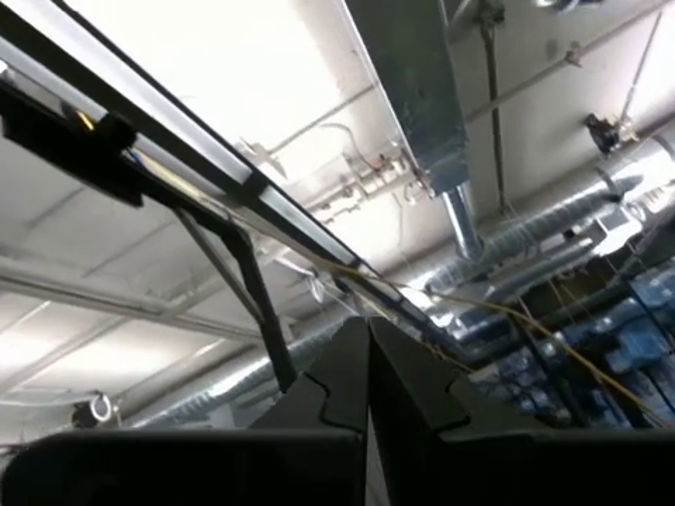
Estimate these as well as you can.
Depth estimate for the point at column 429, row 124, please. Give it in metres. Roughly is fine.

2.7 meters

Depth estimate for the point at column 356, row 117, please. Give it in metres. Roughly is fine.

2.9 meters

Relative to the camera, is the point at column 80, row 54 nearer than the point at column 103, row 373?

Yes

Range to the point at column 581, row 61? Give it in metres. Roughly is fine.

3.3 meters

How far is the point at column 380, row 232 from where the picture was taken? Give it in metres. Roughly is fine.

4.2 meters

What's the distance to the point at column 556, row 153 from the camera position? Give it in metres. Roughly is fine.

4.3 meters

